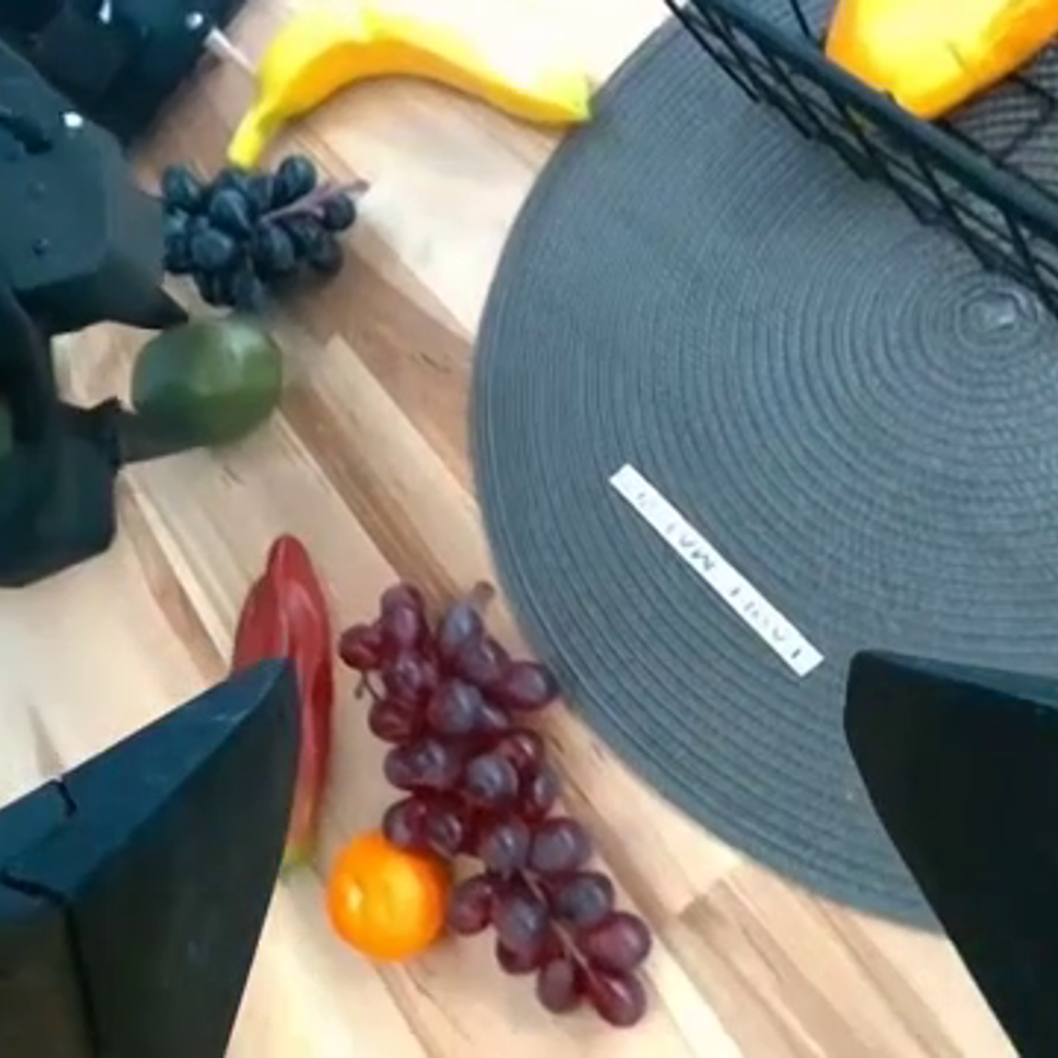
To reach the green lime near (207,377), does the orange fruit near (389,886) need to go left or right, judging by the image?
left
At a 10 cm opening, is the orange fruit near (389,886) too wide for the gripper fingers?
no
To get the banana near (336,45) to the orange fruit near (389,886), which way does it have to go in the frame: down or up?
down
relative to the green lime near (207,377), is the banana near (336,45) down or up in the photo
up
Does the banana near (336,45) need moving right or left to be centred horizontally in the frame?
right
